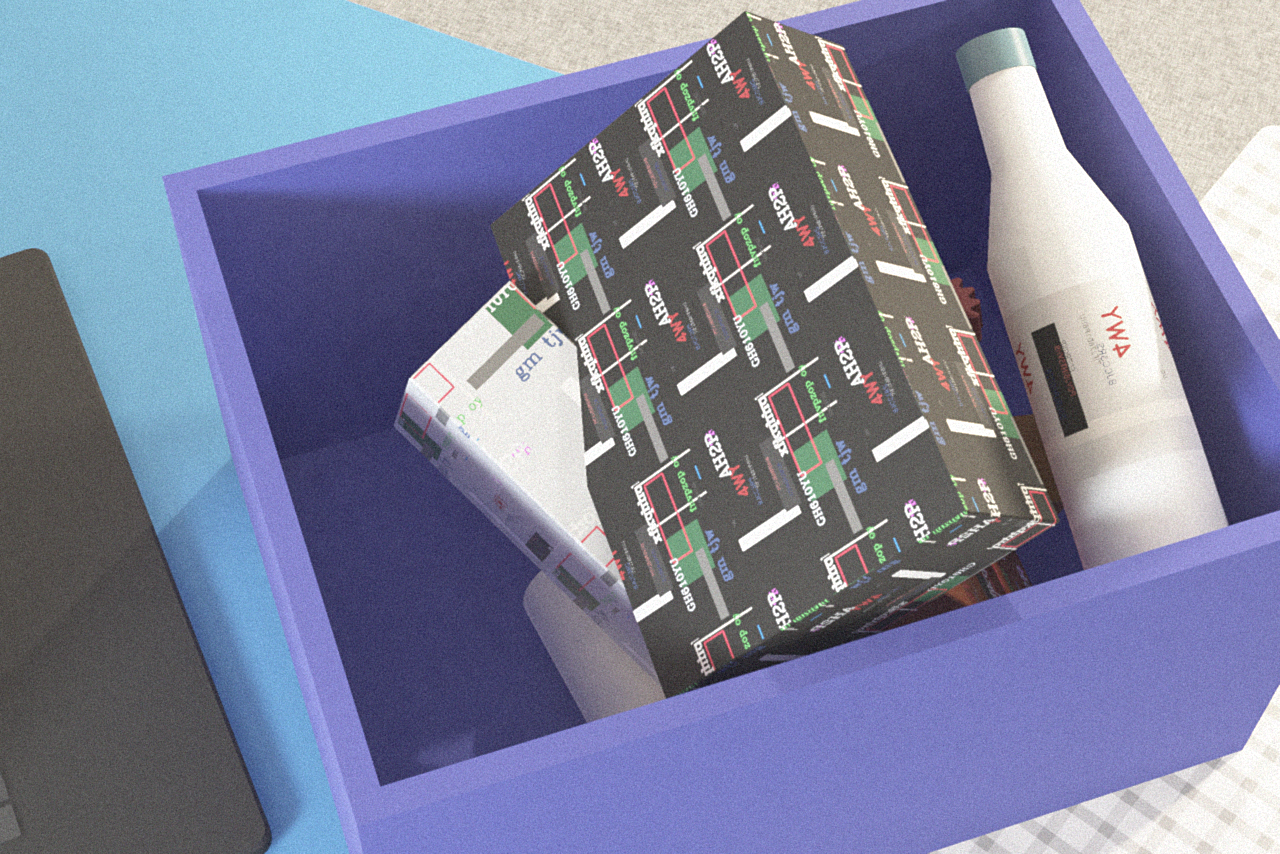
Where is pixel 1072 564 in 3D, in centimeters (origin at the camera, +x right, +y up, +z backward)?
(20.7, -6.6, -111.7)

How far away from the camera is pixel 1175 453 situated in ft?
3.029

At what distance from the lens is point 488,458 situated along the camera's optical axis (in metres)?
0.917

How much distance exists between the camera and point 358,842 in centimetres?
84.7

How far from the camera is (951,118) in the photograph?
1.093m

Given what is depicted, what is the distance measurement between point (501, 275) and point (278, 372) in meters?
0.113

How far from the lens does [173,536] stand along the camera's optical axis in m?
1.121

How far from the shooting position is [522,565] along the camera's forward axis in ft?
3.648

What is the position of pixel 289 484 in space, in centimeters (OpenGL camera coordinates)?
(-17.0, -2.8, -113.3)

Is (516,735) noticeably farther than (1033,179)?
Yes

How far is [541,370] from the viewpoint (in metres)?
0.923

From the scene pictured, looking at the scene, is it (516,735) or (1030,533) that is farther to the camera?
(516,735)

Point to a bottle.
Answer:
(1083, 326)

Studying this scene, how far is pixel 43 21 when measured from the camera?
1292 mm

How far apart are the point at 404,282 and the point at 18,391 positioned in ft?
0.739

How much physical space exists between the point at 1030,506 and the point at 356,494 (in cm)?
40.3

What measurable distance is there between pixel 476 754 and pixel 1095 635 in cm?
30.6

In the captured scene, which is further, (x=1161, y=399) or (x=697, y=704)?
(x=1161, y=399)
